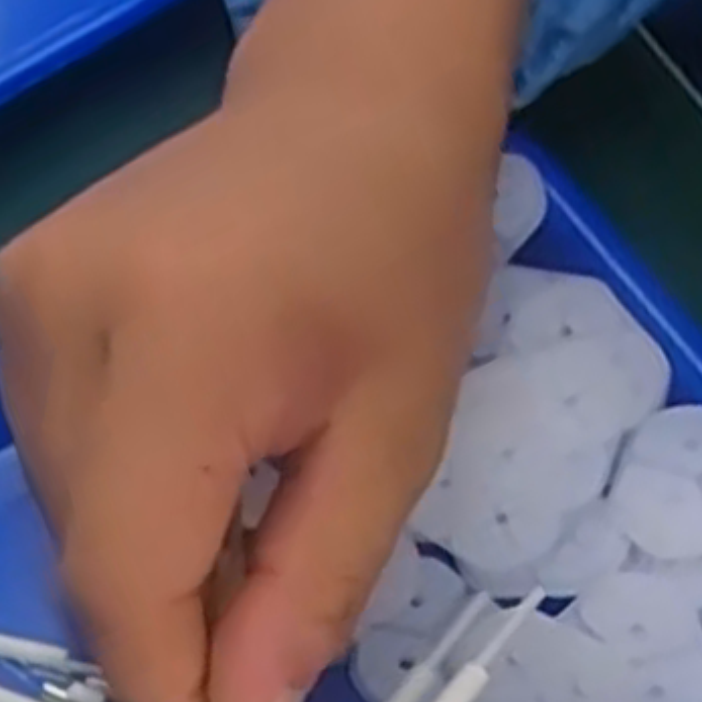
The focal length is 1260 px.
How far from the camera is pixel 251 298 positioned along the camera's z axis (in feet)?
0.641

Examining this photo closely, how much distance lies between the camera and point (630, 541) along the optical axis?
0.947 ft

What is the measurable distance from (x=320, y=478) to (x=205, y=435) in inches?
1.14

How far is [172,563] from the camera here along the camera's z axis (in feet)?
0.629

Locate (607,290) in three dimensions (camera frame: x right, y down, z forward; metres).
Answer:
(0.059, -0.013, 0.310)

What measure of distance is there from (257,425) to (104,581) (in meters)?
0.034

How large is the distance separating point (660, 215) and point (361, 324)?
6.72 inches

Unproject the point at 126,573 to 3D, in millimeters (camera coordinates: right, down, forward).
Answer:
(-34, 34, 189)

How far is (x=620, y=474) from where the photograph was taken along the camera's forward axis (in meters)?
0.294

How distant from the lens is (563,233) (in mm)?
323

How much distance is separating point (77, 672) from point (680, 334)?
0.161 metres

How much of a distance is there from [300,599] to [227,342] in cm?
4.4

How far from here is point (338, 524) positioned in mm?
211

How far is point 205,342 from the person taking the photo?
0.193 metres

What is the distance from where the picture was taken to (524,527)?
0.938 ft

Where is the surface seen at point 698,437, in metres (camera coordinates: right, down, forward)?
(0.077, 0.020, 0.298)

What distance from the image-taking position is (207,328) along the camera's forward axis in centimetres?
19.3

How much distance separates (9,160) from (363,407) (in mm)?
196
